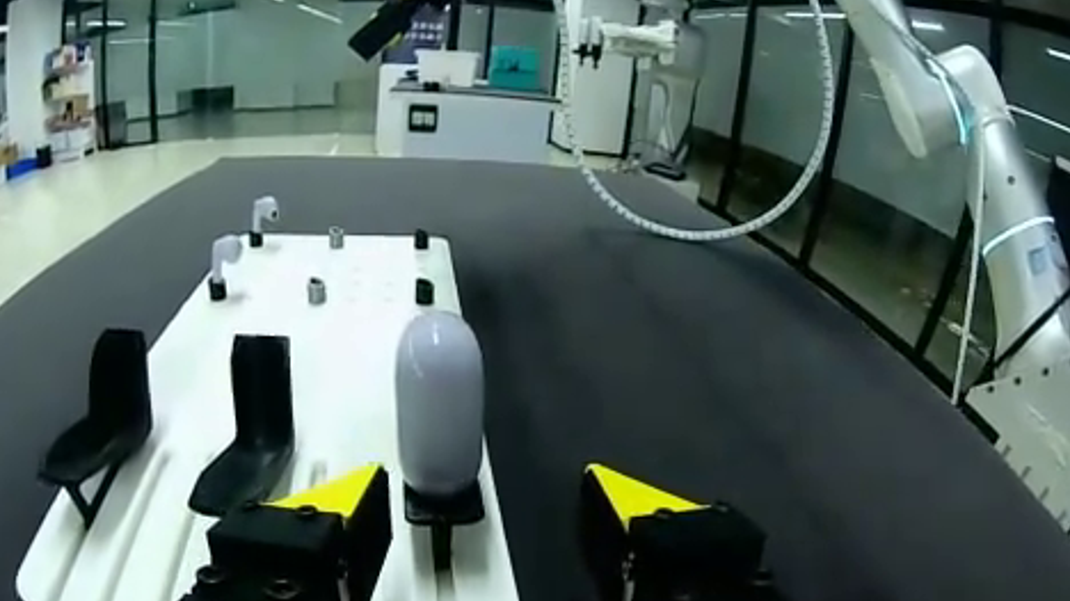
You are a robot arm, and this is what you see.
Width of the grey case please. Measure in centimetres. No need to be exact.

2

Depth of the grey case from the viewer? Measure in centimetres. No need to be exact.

11

